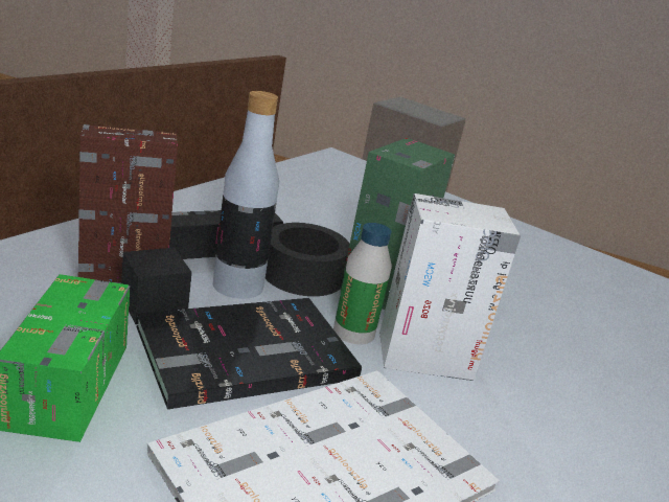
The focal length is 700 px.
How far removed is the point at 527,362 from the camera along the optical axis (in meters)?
0.79

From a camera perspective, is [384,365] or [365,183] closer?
[384,365]

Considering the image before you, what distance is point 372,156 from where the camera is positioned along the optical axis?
78.5 cm

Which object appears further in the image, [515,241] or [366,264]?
[366,264]

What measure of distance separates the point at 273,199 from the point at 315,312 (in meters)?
0.13

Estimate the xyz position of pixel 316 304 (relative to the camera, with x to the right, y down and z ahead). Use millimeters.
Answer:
(-22, 63, 822)

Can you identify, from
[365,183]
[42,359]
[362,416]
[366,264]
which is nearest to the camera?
[42,359]

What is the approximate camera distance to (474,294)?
691 millimetres

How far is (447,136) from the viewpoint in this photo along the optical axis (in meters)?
2.24

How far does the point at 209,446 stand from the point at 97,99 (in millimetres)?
665

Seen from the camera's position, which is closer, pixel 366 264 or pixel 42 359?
pixel 42 359

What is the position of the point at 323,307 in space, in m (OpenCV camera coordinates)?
(-0.013, 0.067, 0.818)

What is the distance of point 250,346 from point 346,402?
114 mm

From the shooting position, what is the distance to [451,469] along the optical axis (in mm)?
595

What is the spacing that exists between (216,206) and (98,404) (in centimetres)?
46.2

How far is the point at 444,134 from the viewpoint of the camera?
2.22m

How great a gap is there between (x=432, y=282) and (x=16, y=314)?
0.42 meters

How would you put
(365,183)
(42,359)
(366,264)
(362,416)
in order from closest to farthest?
(42,359) → (362,416) → (366,264) → (365,183)

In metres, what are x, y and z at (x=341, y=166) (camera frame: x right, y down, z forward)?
(0.012, -0.154, 1.275)

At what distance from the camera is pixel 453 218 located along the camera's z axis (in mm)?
672

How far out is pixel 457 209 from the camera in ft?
2.28

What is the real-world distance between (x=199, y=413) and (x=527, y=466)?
30.0 cm

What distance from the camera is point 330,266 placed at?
0.83m
